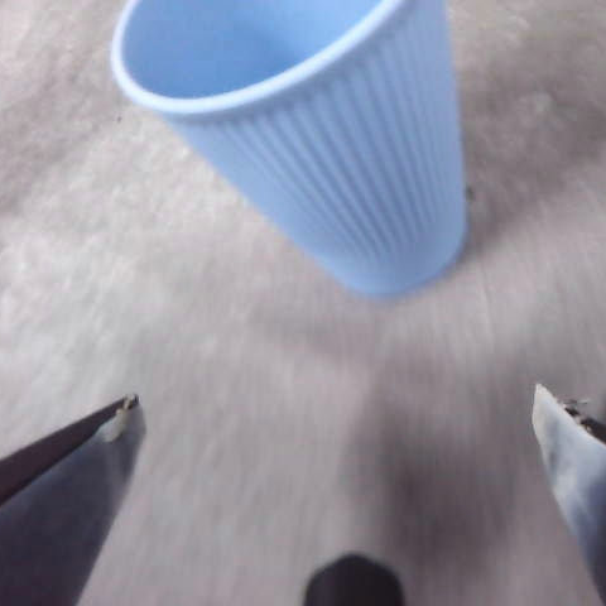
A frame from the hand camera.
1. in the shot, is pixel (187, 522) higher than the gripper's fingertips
no
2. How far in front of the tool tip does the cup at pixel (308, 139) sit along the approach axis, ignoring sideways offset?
approximately 1.4 cm
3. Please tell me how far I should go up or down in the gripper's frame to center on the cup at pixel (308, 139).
up 6.0 cm
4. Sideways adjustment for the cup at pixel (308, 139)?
left 0.8 cm
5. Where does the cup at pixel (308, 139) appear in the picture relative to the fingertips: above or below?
above
